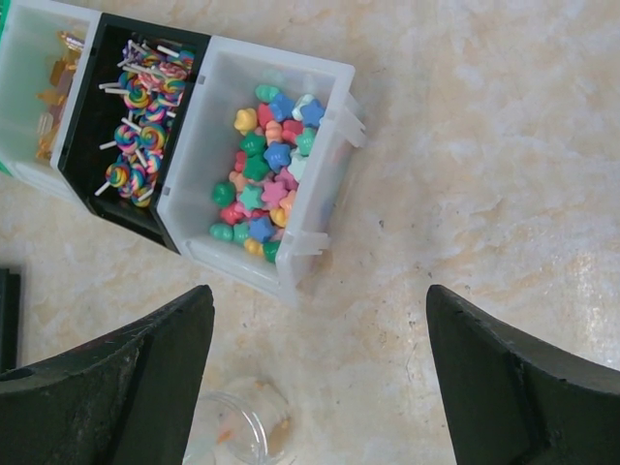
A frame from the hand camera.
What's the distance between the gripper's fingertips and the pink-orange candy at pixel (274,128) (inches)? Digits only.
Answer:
9.5
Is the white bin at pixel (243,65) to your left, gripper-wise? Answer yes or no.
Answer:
Yes.
